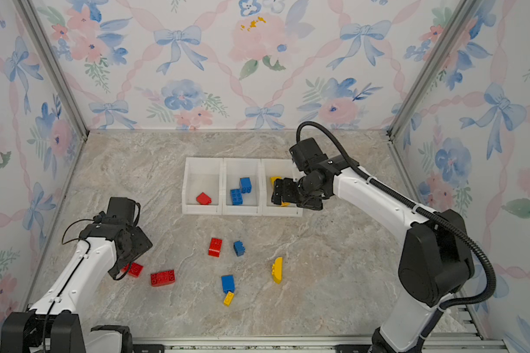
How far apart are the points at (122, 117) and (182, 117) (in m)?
0.22
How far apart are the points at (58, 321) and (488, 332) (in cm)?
101.8
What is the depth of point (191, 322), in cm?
81.4
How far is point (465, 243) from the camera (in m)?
0.50
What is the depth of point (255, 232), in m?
0.97
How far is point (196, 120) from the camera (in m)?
1.23
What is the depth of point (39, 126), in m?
0.98
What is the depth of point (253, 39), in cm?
99.0
